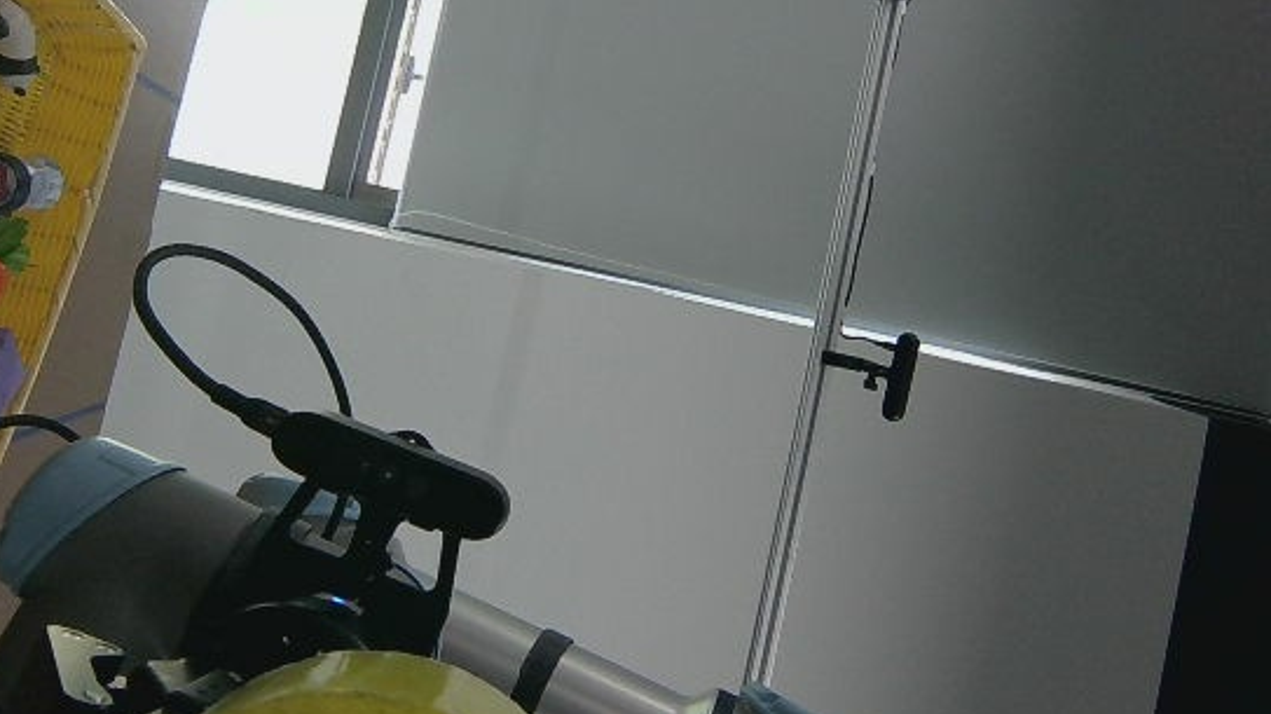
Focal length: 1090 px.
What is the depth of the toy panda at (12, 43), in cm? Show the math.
True span ~ 5.5 cm
Edges: (0, 77), (25, 9)
Span in the image = sqrt((25 - 0)**2 + (77 - 9)**2) = 72 px
Depth = focal length * true span / span in the image = 1090 * 5.5 / 72 = 83.3 cm
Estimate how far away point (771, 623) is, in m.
1.443
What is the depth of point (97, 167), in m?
0.966
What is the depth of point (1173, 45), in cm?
299.1
